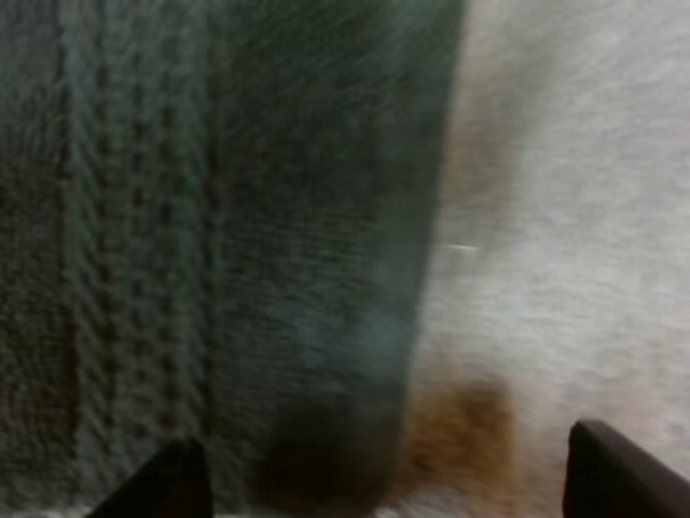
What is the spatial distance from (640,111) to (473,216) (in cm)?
4.0

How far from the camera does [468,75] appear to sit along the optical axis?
0.13 metres

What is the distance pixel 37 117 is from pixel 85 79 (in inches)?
0.42

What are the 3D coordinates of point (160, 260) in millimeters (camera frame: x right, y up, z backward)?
(-37, 2, -121)

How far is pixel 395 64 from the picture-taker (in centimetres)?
12.7

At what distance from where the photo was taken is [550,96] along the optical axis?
134 millimetres

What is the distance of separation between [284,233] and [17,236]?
4.7 cm

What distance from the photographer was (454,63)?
129 millimetres

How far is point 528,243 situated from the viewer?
0.444ft

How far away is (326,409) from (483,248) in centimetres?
4.5

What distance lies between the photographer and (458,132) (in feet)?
0.43

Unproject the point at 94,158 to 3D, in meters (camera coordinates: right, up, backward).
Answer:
(-0.047, 0.020, -0.118)

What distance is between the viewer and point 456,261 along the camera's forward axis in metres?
0.13

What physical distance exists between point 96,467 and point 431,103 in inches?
3.68

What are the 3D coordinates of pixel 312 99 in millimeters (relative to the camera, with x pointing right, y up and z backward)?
(-9, 32, -124)

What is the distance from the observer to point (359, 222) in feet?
0.42

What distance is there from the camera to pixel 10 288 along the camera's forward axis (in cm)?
11.8

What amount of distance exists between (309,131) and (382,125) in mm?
14
